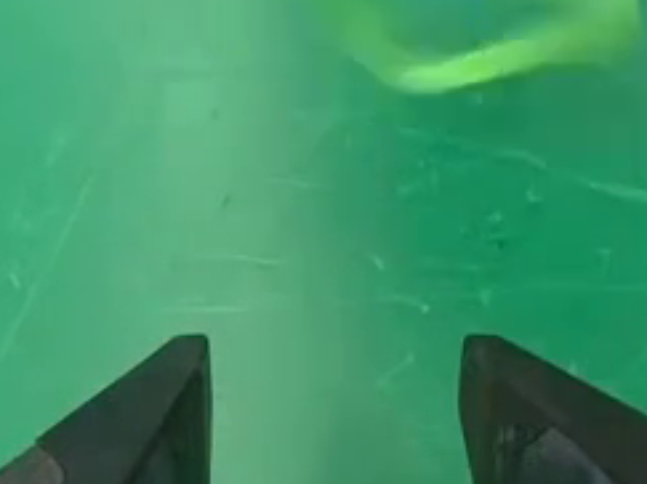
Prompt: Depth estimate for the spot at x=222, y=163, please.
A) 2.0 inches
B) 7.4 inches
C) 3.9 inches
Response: B

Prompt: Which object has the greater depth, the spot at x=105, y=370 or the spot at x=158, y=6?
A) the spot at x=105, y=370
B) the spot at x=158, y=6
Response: B

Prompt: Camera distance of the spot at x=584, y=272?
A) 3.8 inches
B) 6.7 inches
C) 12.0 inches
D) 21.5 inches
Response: B

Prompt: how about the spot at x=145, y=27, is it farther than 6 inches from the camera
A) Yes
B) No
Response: A

